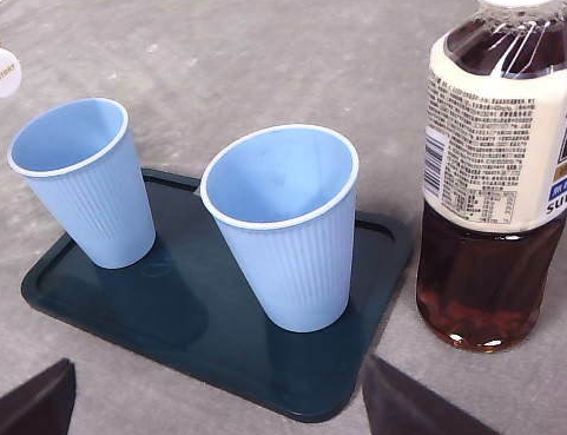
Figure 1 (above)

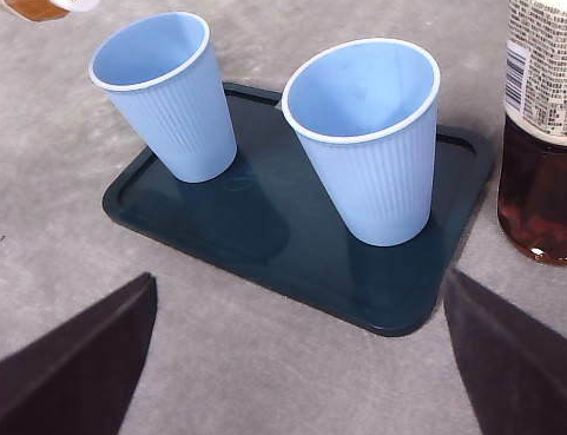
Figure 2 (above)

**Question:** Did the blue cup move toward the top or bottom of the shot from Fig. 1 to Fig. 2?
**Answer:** Top

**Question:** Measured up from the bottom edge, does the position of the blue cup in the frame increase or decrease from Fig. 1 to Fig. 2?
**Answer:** Increase

